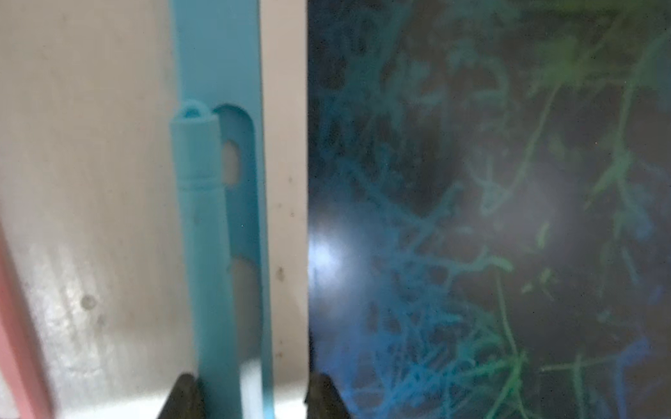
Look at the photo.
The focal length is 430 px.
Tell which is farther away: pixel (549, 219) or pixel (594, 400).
pixel (594, 400)

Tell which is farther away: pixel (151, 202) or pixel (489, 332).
pixel (489, 332)

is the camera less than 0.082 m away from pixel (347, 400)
nope

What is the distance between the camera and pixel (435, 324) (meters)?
0.11 m

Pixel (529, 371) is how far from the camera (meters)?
0.12 m

